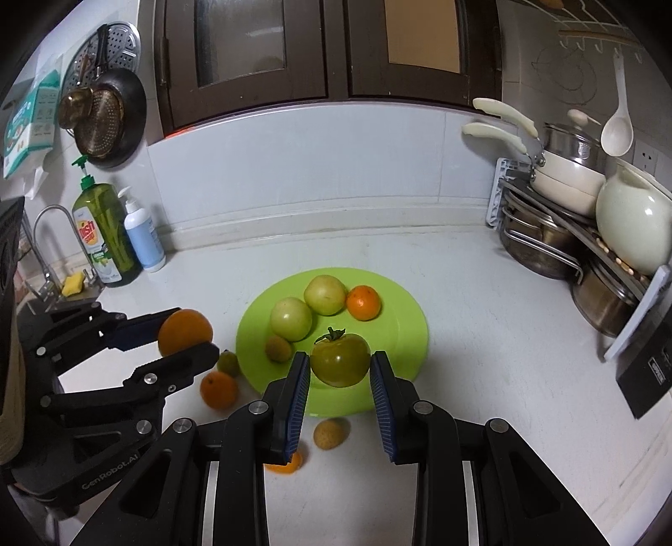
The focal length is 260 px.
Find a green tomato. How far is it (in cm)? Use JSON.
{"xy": [339, 357], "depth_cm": 11.3}
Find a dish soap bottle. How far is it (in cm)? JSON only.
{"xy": [138, 224], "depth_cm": 36.6}
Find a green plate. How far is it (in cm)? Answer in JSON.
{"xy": [397, 332], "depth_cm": 28.5}
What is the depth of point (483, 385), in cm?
23.4
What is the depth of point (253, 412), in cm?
7.4
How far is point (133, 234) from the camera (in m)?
0.37
